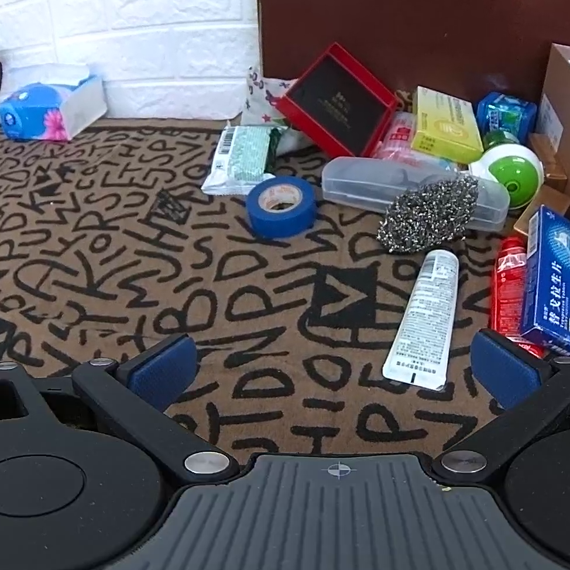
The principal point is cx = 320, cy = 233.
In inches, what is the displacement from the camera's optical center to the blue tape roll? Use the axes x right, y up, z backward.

[-1.8, 0.8, -14.0]

